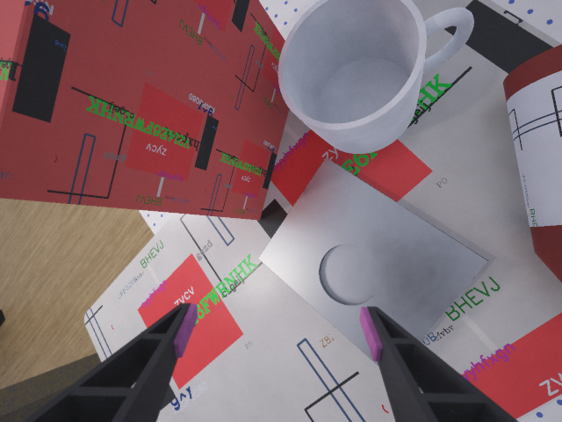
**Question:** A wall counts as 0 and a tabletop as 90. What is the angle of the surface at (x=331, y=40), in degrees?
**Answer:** 3

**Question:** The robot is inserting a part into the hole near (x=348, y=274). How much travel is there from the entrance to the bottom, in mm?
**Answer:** 7

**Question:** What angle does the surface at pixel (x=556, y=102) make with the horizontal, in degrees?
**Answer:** 34

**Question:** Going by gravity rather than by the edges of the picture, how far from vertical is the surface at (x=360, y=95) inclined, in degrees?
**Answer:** 90

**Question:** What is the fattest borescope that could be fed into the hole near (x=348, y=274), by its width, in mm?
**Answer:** 53

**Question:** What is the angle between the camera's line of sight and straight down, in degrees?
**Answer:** 24

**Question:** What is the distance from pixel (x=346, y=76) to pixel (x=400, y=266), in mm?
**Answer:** 178

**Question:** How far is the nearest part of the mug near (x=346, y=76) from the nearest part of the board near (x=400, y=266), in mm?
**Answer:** 12

